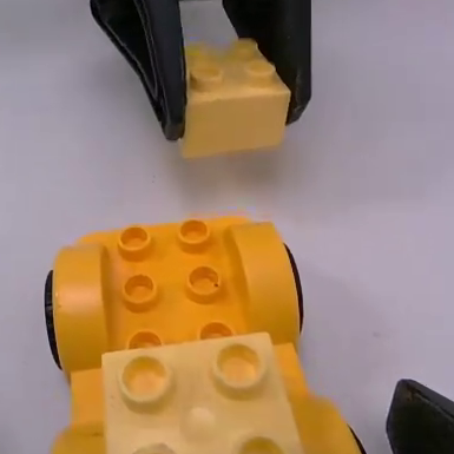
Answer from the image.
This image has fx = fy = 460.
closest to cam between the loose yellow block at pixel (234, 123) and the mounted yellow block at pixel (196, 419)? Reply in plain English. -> Of the two, the loose yellow block at pixel (234, 123) and the mounted yellow block at pixel (196, 419), the one nearest the camera is the mounted yellow block.
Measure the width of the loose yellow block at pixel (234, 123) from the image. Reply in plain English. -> Measured across, the loose yellow block at pixel (234, 123) comes to 30mm.
